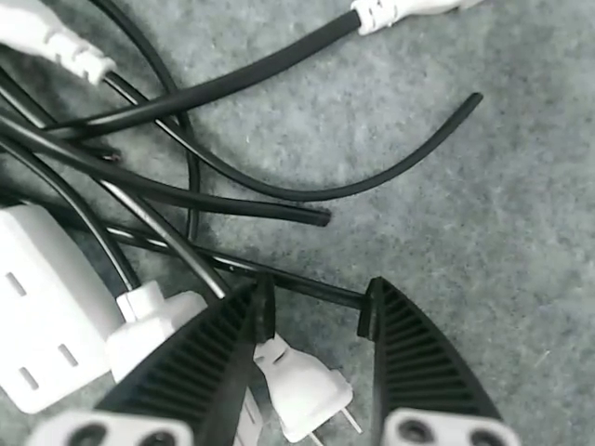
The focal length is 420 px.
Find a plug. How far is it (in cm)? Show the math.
Location: (309, 392)
Edges: (272, 402), (340, 375)
Size in the image = √((340 - 272)² + (402 - 375)²) = 73 px
True size ≈ 2.2 cm
Distance from the camera = focal length · true size / size in the image = 420 · 2.2 / 73 = 12.7 cm
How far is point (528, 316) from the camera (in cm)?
14.4
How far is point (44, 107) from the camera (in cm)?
12.1
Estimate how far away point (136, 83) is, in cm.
12.4
